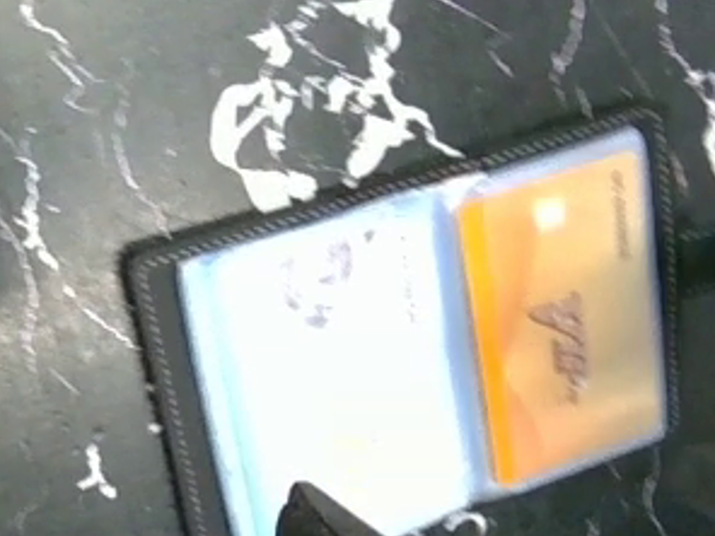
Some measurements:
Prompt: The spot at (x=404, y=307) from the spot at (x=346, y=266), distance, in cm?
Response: That's roughly 2cm.

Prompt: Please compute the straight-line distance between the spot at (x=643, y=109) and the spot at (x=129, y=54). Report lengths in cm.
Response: Close to 15cm.

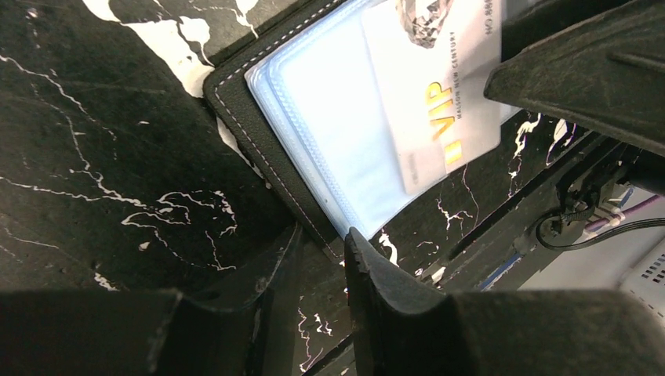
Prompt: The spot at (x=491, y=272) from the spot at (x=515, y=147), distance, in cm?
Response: That's roughly 12cm.

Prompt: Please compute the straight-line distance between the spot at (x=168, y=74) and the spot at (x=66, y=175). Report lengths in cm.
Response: Close to 4cm.

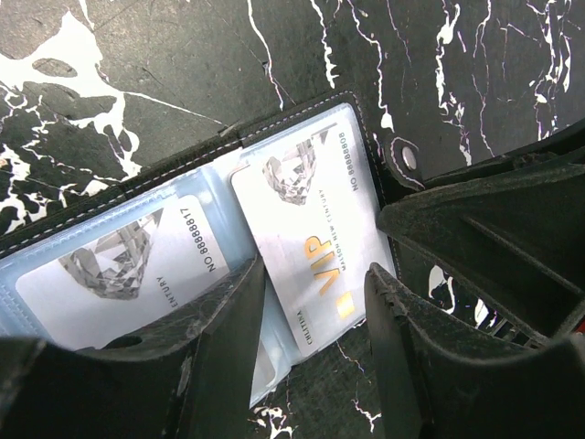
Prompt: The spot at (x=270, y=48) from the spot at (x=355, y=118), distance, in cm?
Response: That's roughly 5cm.

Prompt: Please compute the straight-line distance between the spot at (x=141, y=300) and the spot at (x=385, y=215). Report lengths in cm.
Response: Close to 10cm.

